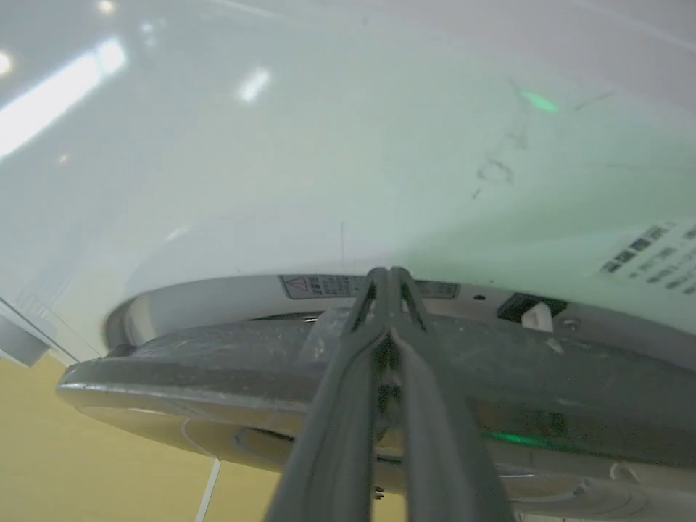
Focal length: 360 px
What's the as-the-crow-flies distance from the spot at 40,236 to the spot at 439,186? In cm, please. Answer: 14.9 cm.
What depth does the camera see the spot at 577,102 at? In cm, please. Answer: 6.1 cm.
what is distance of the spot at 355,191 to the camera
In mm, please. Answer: 87 mm.
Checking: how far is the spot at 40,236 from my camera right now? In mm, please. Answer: 141 mm.
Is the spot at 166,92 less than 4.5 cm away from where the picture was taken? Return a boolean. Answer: False
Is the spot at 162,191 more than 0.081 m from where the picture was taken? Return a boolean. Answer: True
